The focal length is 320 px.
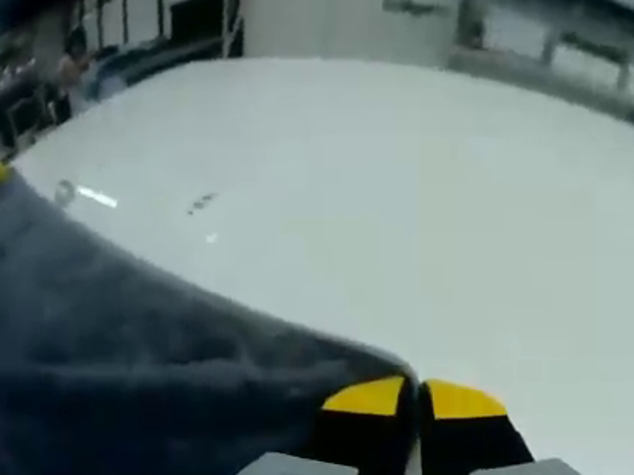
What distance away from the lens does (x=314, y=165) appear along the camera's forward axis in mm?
270

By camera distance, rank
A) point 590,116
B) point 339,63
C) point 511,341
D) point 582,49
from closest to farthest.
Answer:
1. point 511,341
2. point 590,116
3. point 339,63
4. point 582,49

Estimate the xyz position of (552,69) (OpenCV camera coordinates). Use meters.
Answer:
(1.278, -0.998, 1.303)

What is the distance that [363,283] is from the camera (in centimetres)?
16.6

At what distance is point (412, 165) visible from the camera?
0.261 meters

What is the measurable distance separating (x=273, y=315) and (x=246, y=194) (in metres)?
0.118

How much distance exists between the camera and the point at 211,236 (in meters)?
0.206

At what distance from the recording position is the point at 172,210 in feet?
0.768

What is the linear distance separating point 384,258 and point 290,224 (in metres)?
0.066

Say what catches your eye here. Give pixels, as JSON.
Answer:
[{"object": "towel", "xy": [98, 372]}]

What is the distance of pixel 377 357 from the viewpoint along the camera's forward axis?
127 mm

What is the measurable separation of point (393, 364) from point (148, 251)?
0.170 m

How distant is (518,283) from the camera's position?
153mm

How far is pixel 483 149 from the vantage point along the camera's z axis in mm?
284

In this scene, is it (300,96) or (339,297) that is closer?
(339,297)

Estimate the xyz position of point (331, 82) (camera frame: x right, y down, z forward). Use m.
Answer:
(0.013, -0.254, 0.494)

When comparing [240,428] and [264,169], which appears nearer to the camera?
[240,428]

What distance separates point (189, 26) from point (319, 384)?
3.883 metres
